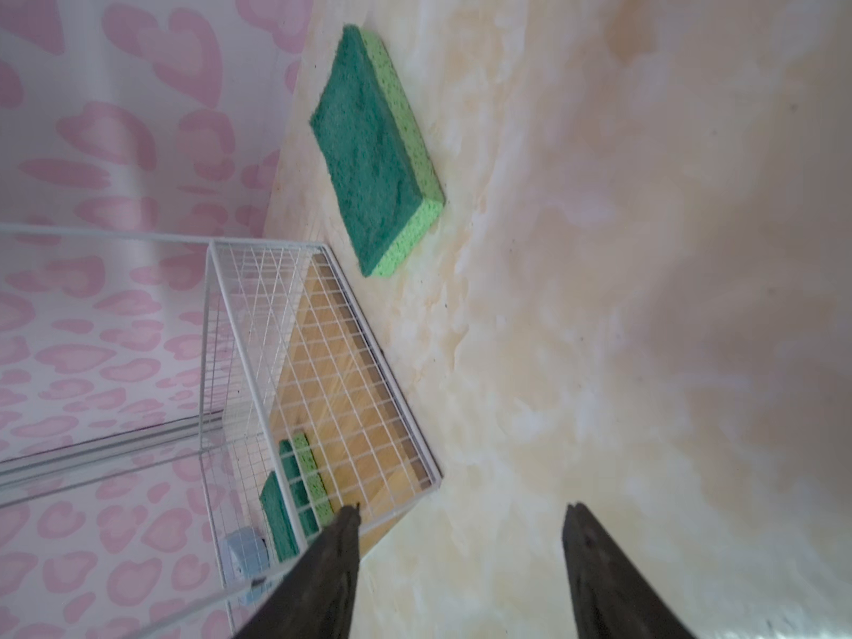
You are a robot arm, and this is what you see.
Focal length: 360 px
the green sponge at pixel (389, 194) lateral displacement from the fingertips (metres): 0.039 to the left
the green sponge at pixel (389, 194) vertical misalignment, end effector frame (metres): 0.059 up
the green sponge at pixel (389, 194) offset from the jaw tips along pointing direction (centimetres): 13.7
